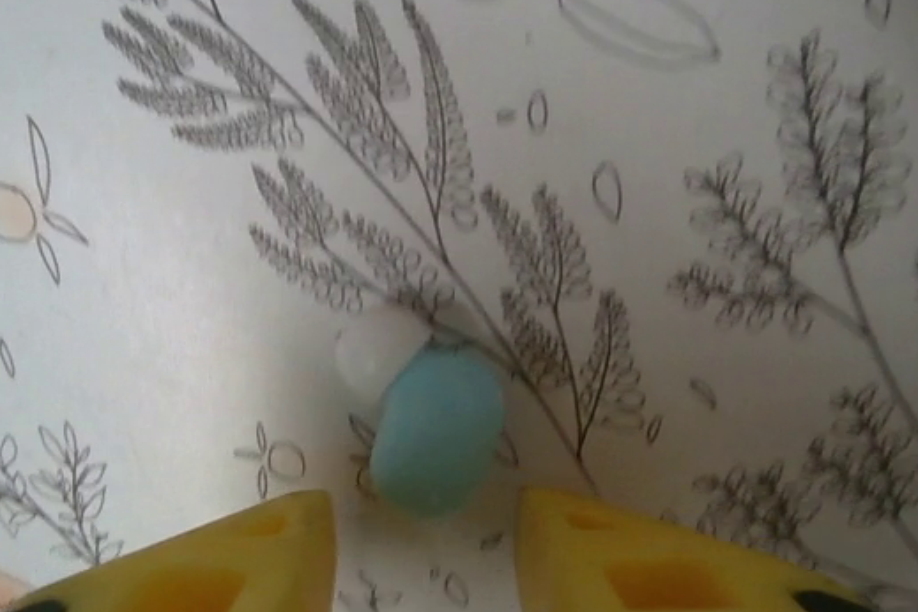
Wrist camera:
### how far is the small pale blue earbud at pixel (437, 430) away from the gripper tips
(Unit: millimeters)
18

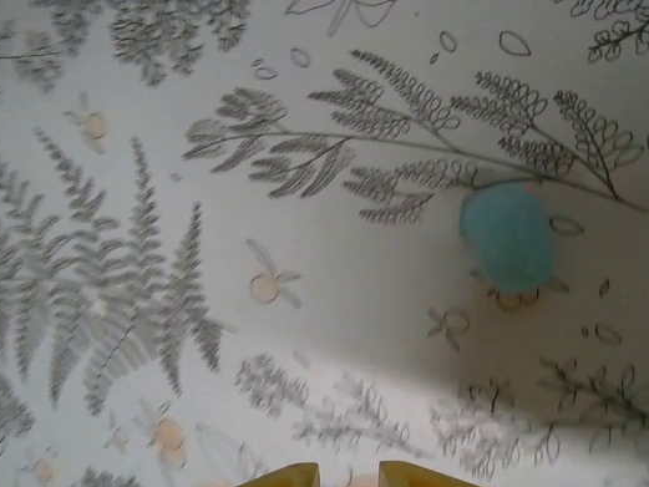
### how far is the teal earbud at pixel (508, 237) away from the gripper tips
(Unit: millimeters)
57

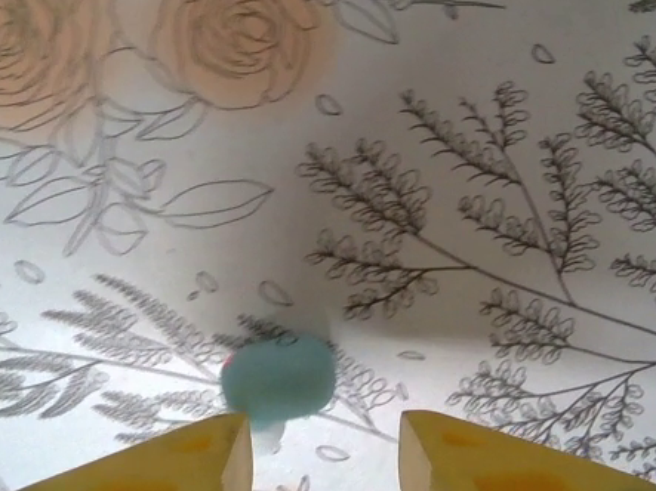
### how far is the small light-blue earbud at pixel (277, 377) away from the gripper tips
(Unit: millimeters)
21

